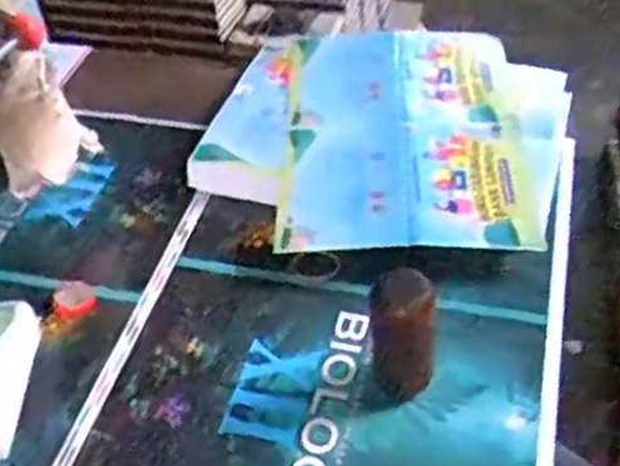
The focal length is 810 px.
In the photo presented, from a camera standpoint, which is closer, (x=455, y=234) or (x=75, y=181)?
(x=455, y=234)

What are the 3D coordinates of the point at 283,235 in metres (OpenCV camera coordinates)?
(-0.021, 0.002, 0.657)

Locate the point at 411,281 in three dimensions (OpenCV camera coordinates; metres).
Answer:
(0.079, 0.038, 0.634)

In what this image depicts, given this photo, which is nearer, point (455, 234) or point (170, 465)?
point (170, 465)

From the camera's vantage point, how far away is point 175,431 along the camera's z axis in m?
0.569

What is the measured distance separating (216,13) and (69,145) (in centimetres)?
117.3

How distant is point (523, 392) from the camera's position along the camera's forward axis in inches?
22.79

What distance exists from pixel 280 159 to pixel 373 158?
0.084m

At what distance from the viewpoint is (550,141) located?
0.716 metres

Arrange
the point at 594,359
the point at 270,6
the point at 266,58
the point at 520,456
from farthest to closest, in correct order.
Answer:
the point at 270,6 → the point at 594,359 → the point at 266,58 → the point at 520,456

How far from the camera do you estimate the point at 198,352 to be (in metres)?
0.611

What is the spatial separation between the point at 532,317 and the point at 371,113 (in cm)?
25.5

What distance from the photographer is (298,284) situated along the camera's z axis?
656 mm

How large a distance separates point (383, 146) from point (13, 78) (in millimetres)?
312

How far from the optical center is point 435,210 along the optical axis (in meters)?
0.658

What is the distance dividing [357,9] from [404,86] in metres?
1.365

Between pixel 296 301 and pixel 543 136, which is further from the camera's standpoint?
pixel 543 136

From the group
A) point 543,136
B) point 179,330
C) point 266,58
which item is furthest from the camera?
point 266,58

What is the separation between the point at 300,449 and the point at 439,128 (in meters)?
0.322

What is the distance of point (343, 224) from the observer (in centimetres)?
65.9

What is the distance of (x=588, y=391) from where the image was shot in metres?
1.287

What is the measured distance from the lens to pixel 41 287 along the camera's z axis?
0.683 metres

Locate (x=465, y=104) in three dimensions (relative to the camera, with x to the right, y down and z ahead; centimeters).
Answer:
(14.4, -11.9, 75.0)
